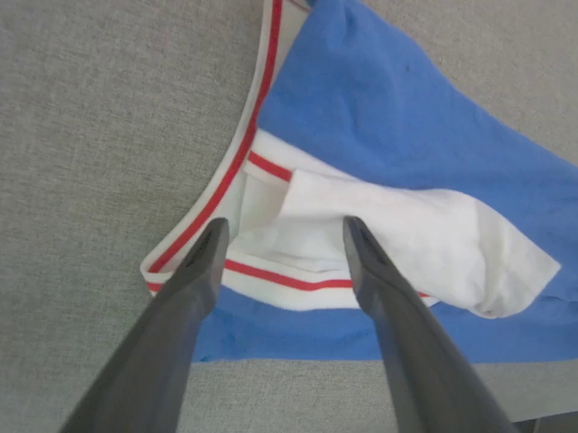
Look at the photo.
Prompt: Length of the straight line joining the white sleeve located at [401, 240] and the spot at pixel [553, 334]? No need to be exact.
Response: approximately 8 in

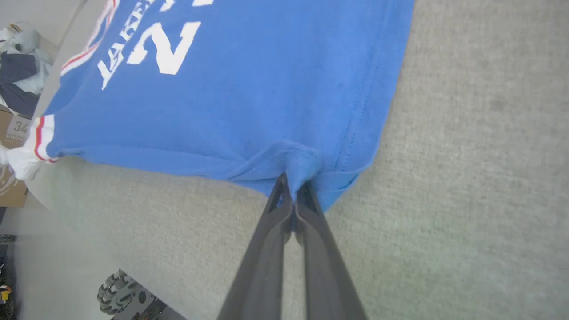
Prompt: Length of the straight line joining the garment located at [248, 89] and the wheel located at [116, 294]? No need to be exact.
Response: approximately 20 in

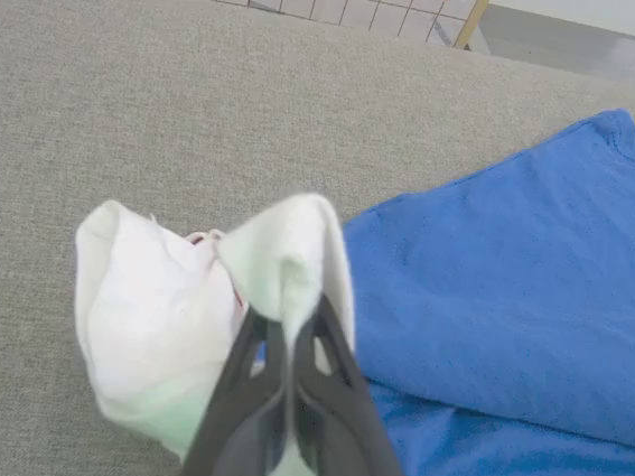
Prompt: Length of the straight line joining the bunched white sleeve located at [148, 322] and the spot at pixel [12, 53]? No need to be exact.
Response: approximately 9 in

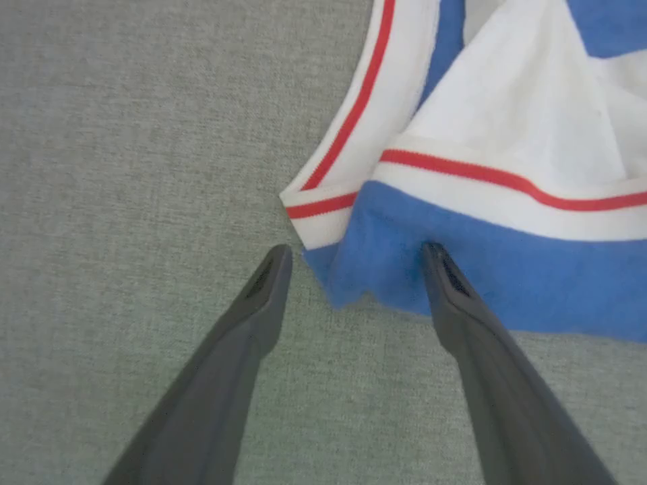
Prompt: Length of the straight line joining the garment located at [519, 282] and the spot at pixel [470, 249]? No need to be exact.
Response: approximately 1 in

